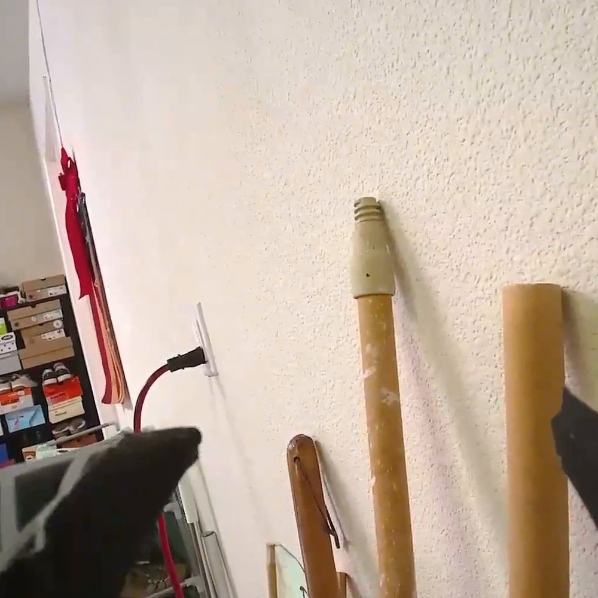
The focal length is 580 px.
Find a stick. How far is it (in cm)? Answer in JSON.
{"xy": [530, 308], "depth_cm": 28.1}
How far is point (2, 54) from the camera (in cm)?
317.3
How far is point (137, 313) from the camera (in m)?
1.388
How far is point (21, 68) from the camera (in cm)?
337.1
